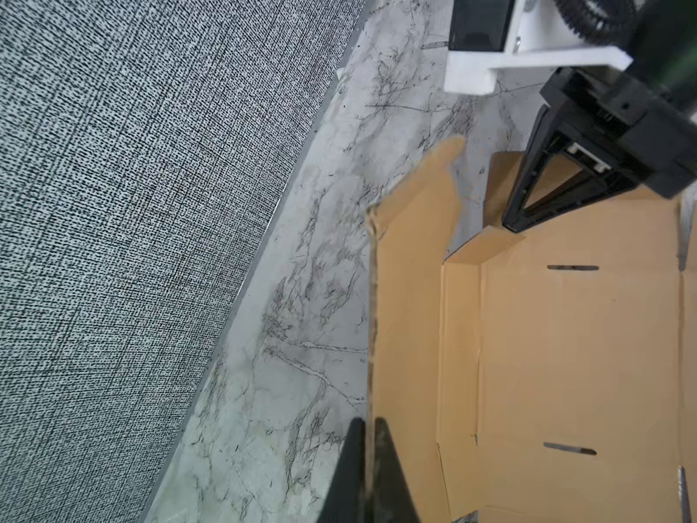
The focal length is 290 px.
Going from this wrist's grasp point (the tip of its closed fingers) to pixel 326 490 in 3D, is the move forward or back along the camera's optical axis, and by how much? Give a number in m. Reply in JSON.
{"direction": "back", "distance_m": 0.024}

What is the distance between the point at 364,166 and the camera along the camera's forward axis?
0.419 m

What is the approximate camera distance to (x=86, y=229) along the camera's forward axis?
0.337m

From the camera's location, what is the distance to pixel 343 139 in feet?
1.470

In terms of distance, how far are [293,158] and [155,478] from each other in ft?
1.712

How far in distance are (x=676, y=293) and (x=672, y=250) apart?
3.2 centimetres

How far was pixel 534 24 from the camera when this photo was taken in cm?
14.3

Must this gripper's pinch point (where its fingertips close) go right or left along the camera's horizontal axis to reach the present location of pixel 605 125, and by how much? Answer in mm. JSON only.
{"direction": "right", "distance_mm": 130}

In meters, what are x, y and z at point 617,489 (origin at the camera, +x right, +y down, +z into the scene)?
(0.218, 0.173, 0.222)

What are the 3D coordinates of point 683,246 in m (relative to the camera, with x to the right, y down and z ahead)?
(0.269, -0.012, 0.221)

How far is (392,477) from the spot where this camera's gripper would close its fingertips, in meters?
0.028

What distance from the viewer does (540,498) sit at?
241 mm

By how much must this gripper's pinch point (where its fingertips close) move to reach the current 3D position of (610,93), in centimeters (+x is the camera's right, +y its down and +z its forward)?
(12.1, -12.8, 4.1)

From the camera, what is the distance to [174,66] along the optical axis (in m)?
0.352

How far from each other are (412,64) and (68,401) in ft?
2.007

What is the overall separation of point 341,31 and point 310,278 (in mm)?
399

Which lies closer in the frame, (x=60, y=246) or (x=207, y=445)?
(x=60, y=246)

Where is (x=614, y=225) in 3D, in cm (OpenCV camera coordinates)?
(22.7, -2.9, 23.8)

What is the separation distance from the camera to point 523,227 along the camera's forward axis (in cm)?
21.0

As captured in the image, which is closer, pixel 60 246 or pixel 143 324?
pixel 60 246

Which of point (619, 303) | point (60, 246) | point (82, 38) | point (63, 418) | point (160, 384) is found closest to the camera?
point (619, 303)

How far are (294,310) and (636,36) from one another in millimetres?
389

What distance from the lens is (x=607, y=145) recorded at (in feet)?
0.495

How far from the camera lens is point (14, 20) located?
0.262 meters

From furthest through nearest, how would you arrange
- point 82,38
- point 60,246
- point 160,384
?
1. point 160,384
2. point 60,246
3. point 82,38

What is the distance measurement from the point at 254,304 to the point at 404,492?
0.419 m

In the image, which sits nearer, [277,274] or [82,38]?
[82,38]
